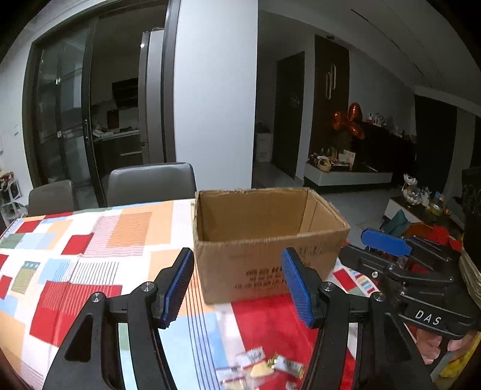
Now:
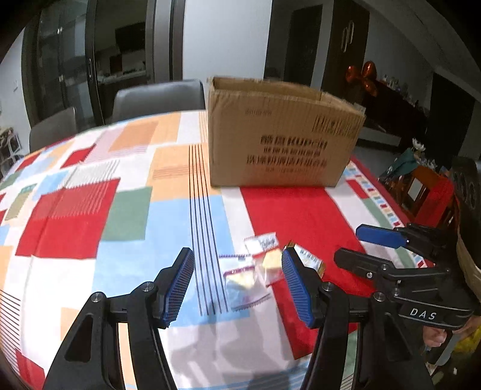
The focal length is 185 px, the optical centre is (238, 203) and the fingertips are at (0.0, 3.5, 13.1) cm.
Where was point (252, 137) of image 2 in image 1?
[238, 272]
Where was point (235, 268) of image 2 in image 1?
[229, 378]
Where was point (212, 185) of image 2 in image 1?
[206, 303]
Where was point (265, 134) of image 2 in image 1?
[249, 269]
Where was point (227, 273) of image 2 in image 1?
[223, 382]
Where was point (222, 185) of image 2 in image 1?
[215, 302]
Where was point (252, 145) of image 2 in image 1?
[238, 277]
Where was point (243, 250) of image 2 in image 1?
[235, 363]
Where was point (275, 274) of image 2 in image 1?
[261, 380]
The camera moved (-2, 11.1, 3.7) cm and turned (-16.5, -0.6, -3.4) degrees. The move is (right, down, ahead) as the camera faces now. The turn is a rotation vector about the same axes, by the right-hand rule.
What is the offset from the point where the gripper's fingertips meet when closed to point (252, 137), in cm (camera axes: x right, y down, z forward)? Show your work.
Same point in image 1: (238, 272)
Lens distortion: too large to triangulate
Estimated depth ≈ 23.1 cm
Right of the camera ≈ 1.9 cm
Down from the camera ≈ -8.7 cm
Offset = (right, down, depth) - fingertips = (1.9, -8.7, 23.1) - (0.0, 3.5, 13.1) = (1.9, -12.2, 10.0) cm
Between the fingers? no
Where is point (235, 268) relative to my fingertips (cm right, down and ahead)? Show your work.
Same point in image 1: (229, 378)
Lens distortion: too large to triangulate
Estimated depth ≈ 19.1 cm
Right of the camera ≈ -0.3 cm
Down from the camera ≈ 6.9 cm
Offset = (right, down, depth) - fingertips = (-0.3, 6.9, 19.1) - (0.0, 3.5, 13.1) = (-0.3, 3.4, 6.0) cm
Between the fingers? no
